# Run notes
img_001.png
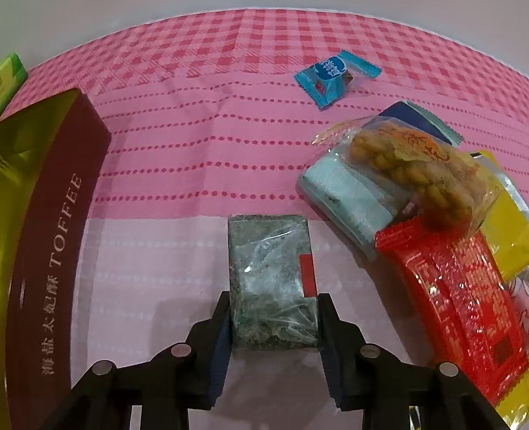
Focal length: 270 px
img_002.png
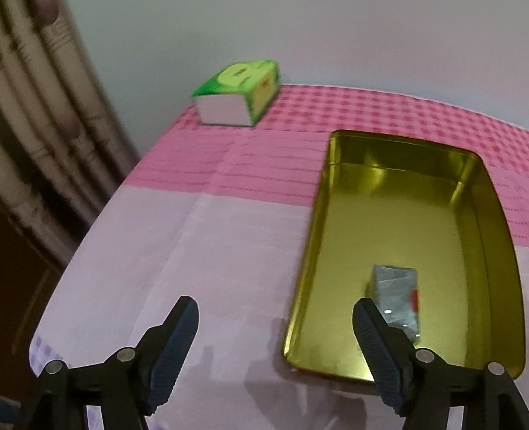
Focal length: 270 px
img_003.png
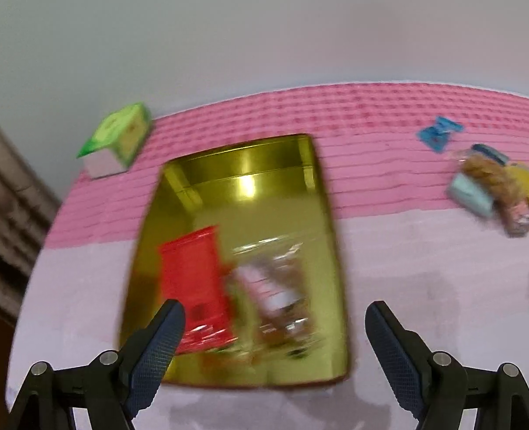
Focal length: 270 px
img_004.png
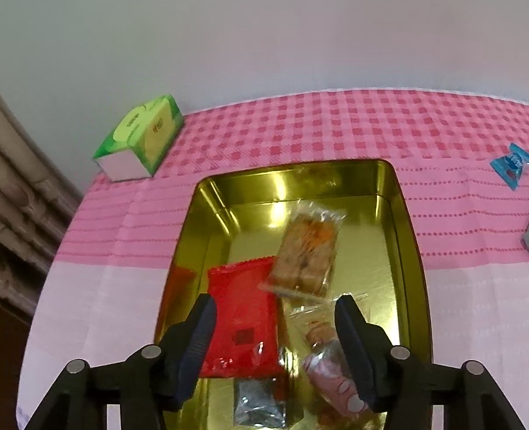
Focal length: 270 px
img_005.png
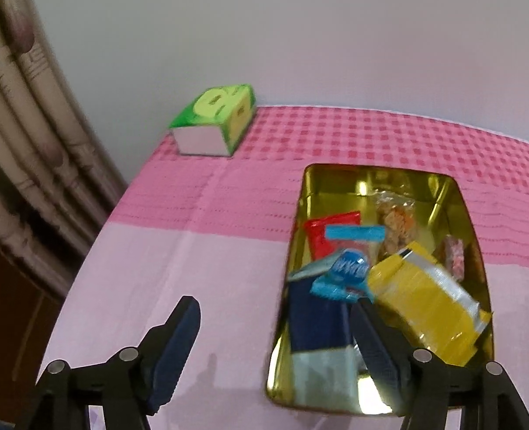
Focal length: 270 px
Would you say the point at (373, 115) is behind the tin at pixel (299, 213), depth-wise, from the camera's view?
Yes

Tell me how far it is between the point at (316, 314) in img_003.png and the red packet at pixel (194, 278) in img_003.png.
Approx. 102 mm

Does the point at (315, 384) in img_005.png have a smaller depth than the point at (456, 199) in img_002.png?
Yes

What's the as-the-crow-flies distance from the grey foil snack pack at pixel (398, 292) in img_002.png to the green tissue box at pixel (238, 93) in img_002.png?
Approx. 320 mm

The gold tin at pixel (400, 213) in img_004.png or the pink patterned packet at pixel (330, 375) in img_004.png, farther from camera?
The gold tin

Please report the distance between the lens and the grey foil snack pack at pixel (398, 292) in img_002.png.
Approx. 172 mm

